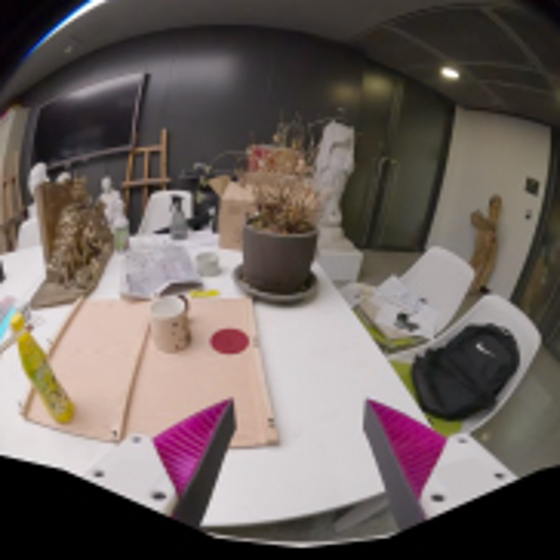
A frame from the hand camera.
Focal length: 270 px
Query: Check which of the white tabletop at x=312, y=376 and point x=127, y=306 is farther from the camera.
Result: Point x=127, y=306.
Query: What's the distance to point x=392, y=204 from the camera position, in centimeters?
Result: 340.0 cm.
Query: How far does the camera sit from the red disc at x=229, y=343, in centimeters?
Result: 60.7 cm.
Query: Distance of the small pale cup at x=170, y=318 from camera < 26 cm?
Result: No.
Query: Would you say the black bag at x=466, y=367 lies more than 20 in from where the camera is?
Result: Yes.
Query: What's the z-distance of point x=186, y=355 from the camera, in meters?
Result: 0.556 m.
